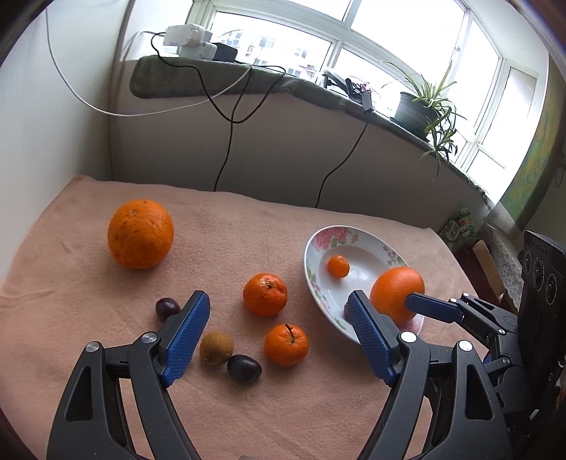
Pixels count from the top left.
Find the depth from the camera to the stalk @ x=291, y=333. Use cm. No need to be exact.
approx. 16 cm
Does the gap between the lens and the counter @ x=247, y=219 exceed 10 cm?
yes
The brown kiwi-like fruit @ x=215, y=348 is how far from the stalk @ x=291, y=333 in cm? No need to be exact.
approx. 6 cm
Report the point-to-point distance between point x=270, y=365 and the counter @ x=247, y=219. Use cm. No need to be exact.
approx. 19 cm
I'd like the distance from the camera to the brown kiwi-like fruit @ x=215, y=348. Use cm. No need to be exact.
approx. 14 cm
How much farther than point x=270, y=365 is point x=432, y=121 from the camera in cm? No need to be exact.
approx. 25 cm
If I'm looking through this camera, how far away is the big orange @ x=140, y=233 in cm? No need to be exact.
approx. 16 cm
